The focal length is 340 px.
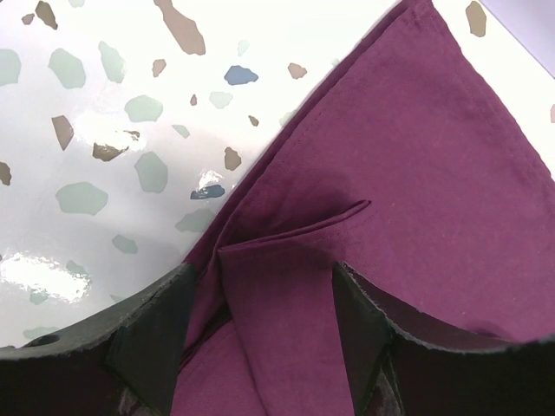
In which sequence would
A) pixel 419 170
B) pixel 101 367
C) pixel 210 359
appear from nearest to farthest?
pixel 101 367
pixel 210 359
pixel 419 170

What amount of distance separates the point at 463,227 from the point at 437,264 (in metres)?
0.029

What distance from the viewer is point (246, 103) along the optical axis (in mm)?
163

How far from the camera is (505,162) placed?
216mm

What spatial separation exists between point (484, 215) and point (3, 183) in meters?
0.257

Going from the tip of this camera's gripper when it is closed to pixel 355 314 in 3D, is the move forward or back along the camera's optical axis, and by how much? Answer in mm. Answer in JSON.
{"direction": "back", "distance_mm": 42}

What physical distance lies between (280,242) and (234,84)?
79mm

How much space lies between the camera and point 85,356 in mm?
63

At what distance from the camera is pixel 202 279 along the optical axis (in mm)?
160

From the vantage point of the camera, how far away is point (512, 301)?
9.41 inches

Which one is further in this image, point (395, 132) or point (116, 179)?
point (395, 132)

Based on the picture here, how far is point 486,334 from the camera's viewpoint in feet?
0.777

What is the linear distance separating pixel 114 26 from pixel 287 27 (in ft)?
0.255

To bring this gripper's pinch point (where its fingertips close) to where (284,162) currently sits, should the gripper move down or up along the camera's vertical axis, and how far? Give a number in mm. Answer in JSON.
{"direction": "up", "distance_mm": 48}

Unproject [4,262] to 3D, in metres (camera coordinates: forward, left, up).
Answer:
(0.139, 0.116, -0.021)

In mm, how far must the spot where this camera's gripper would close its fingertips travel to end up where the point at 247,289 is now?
26

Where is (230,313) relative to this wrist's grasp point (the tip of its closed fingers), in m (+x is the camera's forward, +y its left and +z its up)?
(0.023, 0.019, -0.028)

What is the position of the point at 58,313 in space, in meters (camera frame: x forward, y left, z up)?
(0.148, 0.100, -0.046)

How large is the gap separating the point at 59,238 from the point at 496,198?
24.7cm

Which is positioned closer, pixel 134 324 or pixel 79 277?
pixel 134 324

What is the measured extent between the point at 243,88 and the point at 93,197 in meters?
0.084

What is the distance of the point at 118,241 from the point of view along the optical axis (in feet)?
0.501

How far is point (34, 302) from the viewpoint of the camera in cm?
14.5

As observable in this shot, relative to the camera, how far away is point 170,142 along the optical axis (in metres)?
0.154

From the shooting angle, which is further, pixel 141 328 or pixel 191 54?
pixel 191 54

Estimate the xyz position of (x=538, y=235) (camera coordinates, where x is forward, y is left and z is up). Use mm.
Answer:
(238, -182, -17)

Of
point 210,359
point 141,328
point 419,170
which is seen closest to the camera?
point 141,328
